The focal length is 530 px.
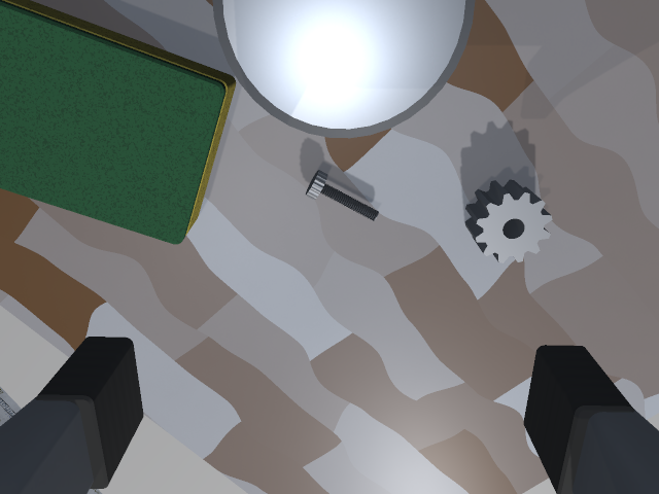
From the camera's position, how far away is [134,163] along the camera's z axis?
194 mm

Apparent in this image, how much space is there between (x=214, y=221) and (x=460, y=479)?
0.196 meters

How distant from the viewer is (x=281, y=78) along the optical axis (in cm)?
17.7

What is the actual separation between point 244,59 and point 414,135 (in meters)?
0.079

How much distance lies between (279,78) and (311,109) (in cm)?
1.5

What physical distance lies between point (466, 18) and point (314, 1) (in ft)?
0.162

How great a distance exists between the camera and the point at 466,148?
8.73 inches

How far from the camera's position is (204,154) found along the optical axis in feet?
0.633

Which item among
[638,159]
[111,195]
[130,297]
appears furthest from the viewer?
[130,297]

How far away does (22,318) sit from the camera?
9.97 inches

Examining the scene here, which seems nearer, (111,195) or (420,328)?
(111,195)

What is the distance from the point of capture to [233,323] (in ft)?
0.836

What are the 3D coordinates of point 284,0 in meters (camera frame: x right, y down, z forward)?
(-0.014, -0.078, 0.168)

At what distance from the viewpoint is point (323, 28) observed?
0.561ft

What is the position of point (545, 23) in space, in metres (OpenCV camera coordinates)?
(0.082, -0.086, 0.203)

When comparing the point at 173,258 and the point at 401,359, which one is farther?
the point at 401,359

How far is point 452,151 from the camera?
22.2 centimetres
